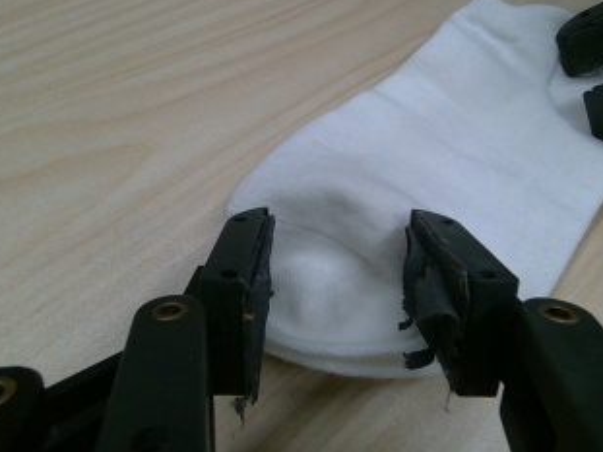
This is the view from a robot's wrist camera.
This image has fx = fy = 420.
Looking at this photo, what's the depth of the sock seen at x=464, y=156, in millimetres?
~128 millimetres

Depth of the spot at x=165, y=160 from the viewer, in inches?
~5 inches

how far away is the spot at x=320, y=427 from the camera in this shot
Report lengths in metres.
~0.10 metres

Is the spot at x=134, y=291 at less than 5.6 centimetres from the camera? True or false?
False

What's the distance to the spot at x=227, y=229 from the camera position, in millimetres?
~86 millimetres

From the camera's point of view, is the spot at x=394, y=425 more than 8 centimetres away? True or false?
True

